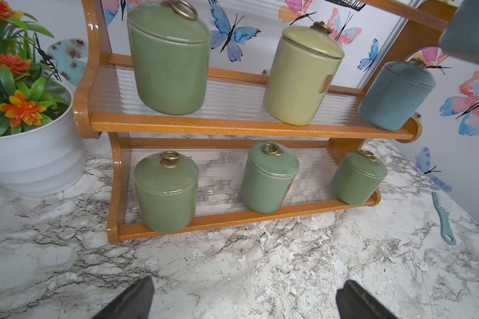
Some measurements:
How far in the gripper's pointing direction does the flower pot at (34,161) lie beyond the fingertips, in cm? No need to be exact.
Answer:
15 cm
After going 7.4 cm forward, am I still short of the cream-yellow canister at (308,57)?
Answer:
Yes
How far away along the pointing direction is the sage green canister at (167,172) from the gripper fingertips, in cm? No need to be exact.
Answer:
14 cm
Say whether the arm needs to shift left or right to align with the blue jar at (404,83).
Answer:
Right
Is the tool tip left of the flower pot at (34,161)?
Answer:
No
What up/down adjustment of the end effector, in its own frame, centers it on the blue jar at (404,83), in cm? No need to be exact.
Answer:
Up by 7 cm
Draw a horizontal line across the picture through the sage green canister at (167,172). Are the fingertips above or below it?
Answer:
Below
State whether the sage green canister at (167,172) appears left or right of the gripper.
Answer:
Left
